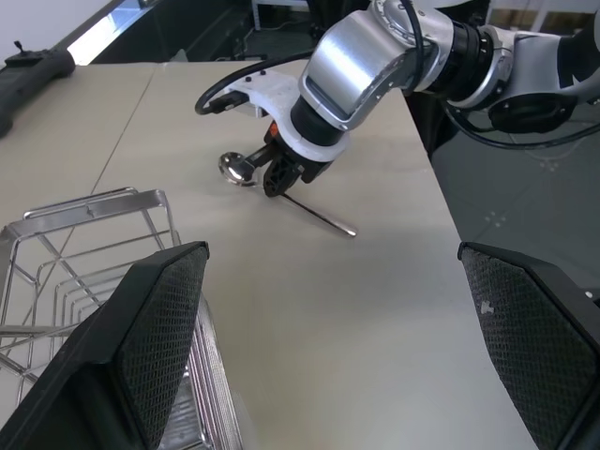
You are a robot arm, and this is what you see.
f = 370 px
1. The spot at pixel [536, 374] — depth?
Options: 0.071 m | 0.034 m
0.071 m
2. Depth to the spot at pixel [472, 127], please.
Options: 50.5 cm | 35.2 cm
35.2 cm
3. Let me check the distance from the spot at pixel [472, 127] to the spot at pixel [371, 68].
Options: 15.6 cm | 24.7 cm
15.6 cm
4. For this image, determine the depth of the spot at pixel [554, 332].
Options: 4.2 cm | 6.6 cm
6.6 cm
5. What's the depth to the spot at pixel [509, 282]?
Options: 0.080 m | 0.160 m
0.080 m
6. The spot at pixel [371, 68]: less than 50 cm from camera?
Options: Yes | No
Yes
